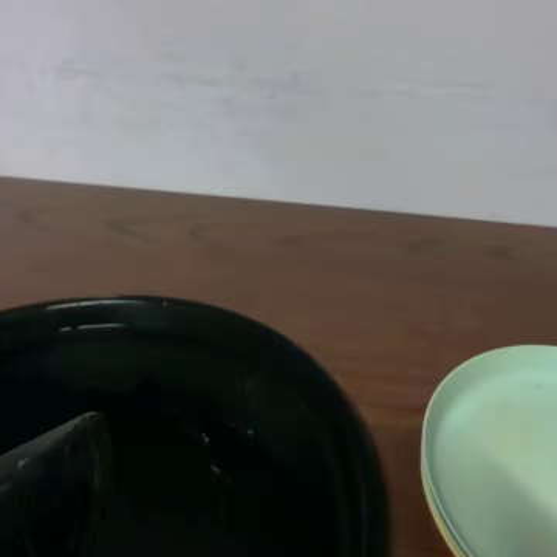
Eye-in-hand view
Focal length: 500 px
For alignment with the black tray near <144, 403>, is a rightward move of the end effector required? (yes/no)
No.
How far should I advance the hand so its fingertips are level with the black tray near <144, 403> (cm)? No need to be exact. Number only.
19
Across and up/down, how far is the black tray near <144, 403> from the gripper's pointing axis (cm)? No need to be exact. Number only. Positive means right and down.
[-14, 14]
